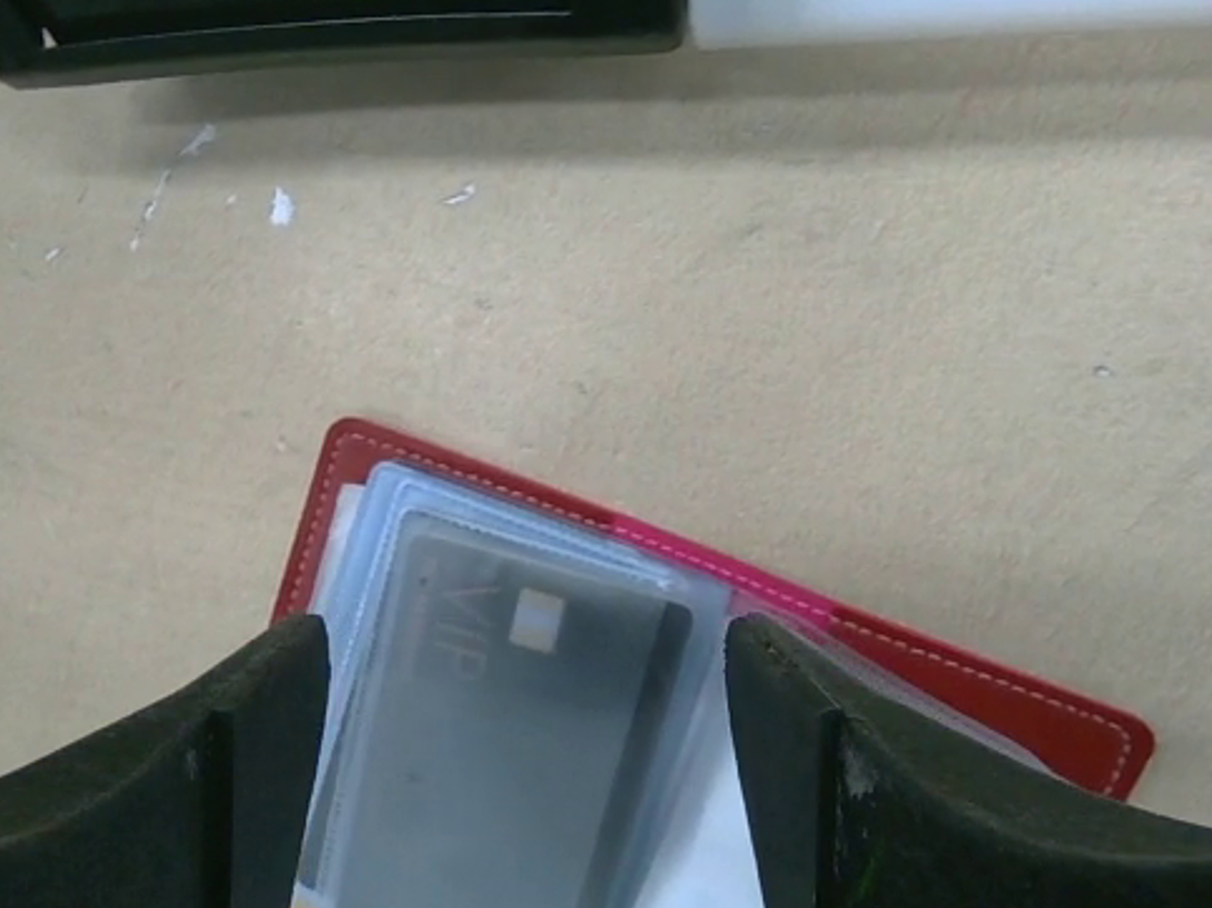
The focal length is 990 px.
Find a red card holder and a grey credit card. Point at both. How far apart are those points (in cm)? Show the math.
Red card holder: pixel (1087, 743), depth ≈ 17.6 cm
Grey credit card: pixel (520, 670), depth ≈ 18.5 cm
Difference across the image ≈ 10.3 cm
Depth difference = 18.5 − 17.6 = 0.9 cm
Distance = √(difference across the image² + depth difference²) = √(10.3² + 0.9²) = 10.3 cm
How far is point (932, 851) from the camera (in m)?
0.075
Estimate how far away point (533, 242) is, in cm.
18.3
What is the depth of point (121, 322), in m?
0.205
